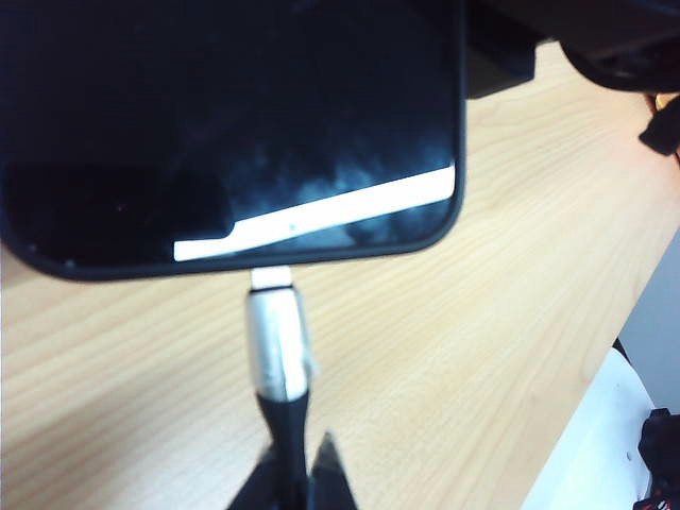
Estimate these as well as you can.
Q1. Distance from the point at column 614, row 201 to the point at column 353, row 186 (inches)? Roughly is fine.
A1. 19in.

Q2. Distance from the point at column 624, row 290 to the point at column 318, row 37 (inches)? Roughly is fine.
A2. 17in.

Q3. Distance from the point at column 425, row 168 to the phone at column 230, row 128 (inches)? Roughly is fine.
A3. 1in.

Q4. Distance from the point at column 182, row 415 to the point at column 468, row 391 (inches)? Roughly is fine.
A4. 6in.

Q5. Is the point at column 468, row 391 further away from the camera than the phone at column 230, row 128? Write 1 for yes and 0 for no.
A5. 1

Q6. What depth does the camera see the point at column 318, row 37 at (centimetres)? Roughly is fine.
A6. 7cm.

